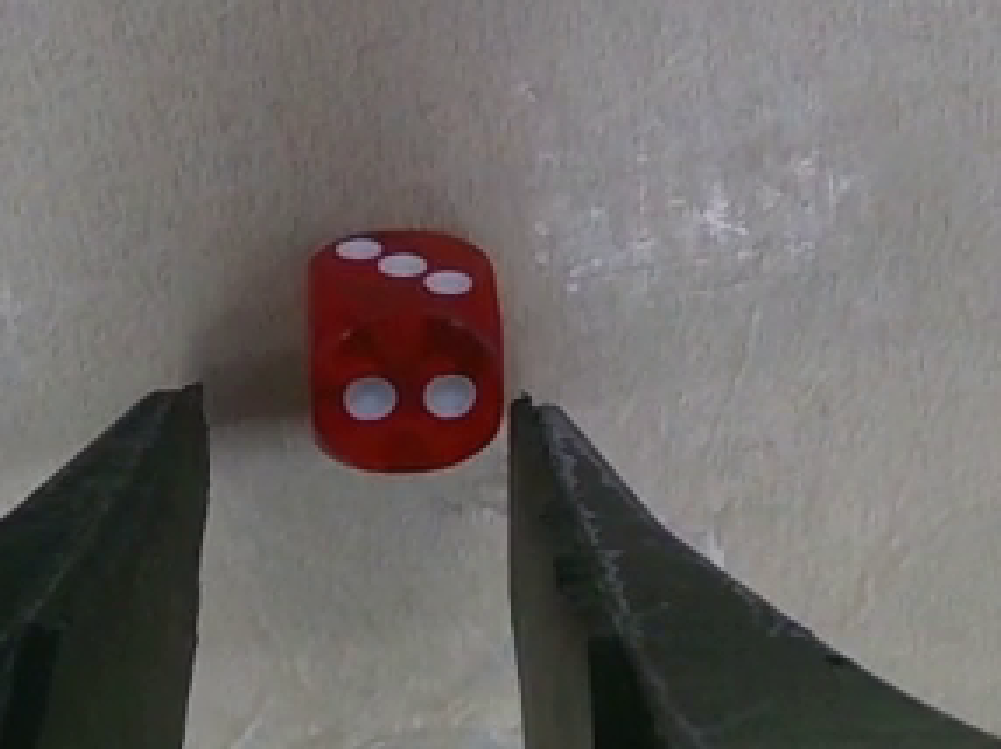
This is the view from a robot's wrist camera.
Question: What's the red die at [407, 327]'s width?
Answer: About 17 millimetres.

